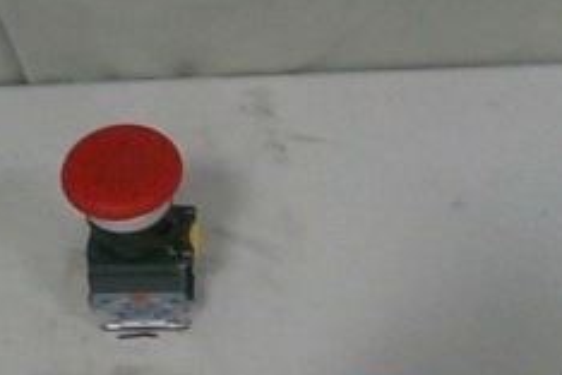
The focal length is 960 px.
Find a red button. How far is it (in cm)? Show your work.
Pixel: (123, 171)
Endpoints: (63, 173), (181, 173)
Span in pixels = 181 - 63 = 118 px
True span: about 3.7 cm
Distance = focal length * true span / span in pixels = 960 * 3.7 / 118 = 30.1 cm
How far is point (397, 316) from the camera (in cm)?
35.3
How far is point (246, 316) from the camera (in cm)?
35.5
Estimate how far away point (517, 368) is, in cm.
33.8
